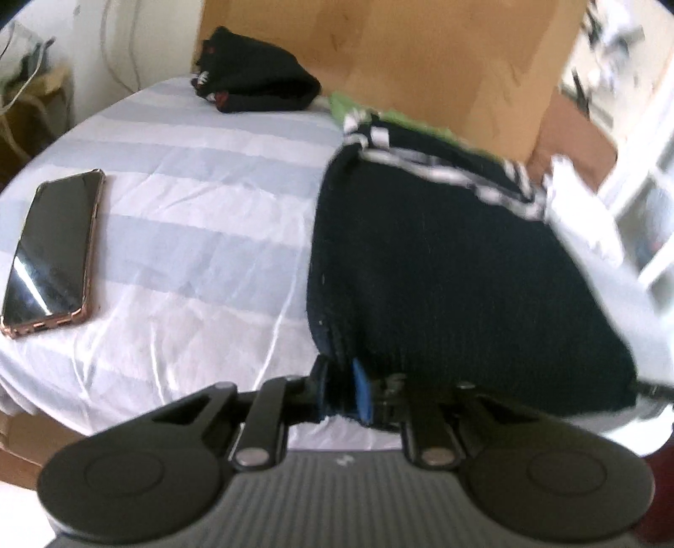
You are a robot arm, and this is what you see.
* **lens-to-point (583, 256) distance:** 45.2cm.
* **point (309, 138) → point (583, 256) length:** 49.7cm.
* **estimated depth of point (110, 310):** 17.5cm.
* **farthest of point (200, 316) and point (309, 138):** Point (309, 138).
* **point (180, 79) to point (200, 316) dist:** 54.6cm.
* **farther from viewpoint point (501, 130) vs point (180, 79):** Point (501, 130).
